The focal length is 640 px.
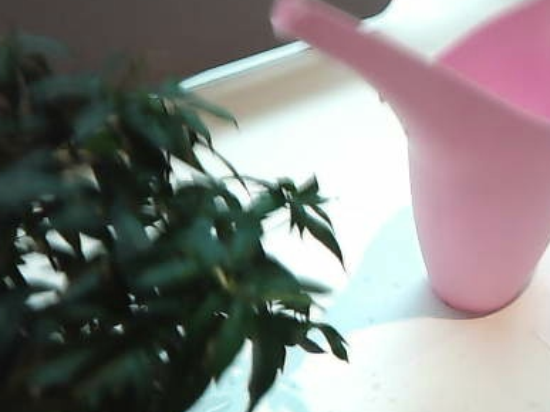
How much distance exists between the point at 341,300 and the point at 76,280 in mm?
364

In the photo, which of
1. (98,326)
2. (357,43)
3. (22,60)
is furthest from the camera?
(357,43)

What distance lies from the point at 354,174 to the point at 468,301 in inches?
8.39

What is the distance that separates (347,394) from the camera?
457mm

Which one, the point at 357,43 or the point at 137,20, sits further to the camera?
the point at 137,20

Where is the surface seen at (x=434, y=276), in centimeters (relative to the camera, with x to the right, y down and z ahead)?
(12.5, 5.5, 49.5)

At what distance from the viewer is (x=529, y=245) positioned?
434mm

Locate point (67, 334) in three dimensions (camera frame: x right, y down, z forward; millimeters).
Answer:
(-53, 33, 169)

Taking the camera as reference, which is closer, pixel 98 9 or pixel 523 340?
pixel 523 340

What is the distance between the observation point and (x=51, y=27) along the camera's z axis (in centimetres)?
67.8

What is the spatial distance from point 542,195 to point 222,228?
0.27 meters

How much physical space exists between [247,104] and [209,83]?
0.08 m

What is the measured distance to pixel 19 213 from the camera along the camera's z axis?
0.18 metres

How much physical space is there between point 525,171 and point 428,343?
172mm

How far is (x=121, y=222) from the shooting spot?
0.19 m

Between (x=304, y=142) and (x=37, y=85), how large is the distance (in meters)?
0.50

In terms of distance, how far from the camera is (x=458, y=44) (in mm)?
452

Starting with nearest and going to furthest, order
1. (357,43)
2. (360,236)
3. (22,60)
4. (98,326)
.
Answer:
(98,326)
(22,60)
(357,43)
(360,236)

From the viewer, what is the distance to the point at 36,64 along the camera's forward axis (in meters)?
0.24

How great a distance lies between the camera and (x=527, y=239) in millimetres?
426

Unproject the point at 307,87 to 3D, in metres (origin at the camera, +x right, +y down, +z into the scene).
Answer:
(0.041, -0.145, 0.803)

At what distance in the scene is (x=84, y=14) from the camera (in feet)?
2.25

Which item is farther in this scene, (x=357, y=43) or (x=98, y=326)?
(x=357, y=43)
